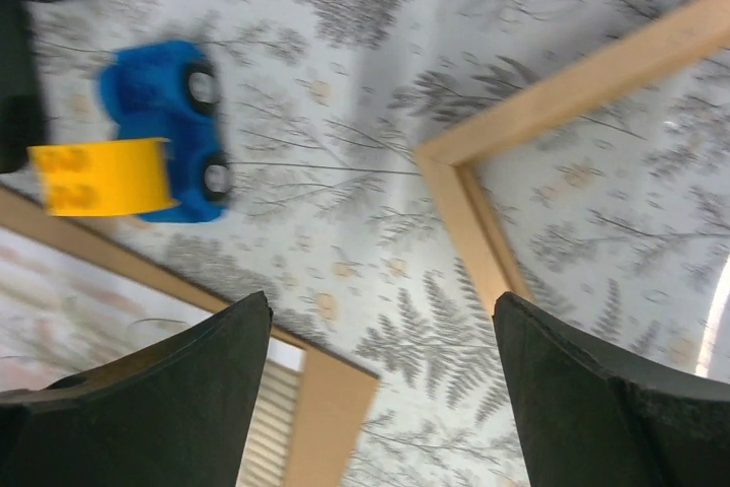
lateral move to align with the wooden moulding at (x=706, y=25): 11.3 cm right
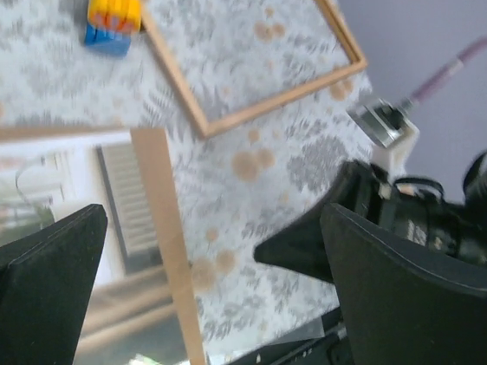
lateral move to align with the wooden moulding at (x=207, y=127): 1.7 cm left
